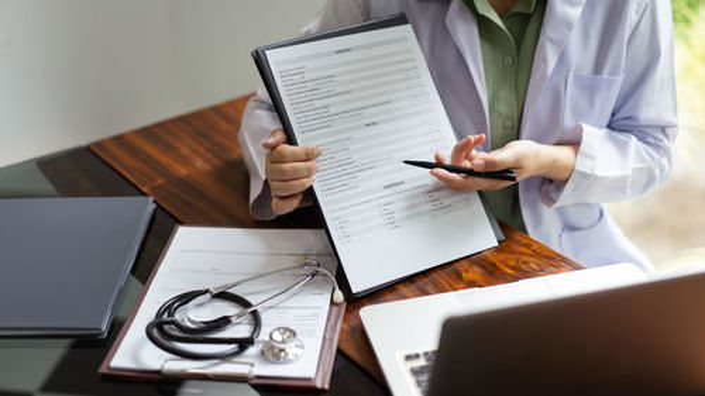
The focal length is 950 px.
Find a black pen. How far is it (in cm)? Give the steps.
Position in the image: (466, 171)
Opposite edges: (403, 162), (515, 178)
Size in the image = √((515 - 403)² + (178 - 162)²) = 113 px
True size ≈ 13.3 cm
Distance = focal length · true size / size in the image = 950 · 13.3 / 113 = 111.8 cm
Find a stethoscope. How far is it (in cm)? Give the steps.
Position in the image: (199, 330)
Opposite edges: (147, 336), (343, 299)
Size in the image = √((343 - 147)² + (336 - 299)²) = 199 px
True size ≈ 20.5 cm
Distance = focal length · true size / size in the image = 950 · 20.5 / 199 = 97.9 cm
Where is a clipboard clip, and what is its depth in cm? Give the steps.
Position in the image: (207, 369)
Opposite edges: (161, 368), (251, 371)
Size in the image = √((251 - 161)² + (371 - 368)²) = 90 px
True size ≈ 9.0 cm
Distance = focal length · true size / size in the image = 950 · 9.0 / 90 = 95.0 cm
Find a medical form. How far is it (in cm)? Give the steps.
Position in the image: (371, 150)
Opposite edges: (326, 37), (425, 268)
Size in the image = √((425 - 326)² + (268 - 37)²) = 251 px
True size ≈ 29.1 cm
Distance = focal length · true size / size in the image = 950 · 29.1 / 251 = 110.1 cm
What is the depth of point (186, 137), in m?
1.355
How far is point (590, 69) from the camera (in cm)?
121.9
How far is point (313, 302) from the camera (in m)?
1.029
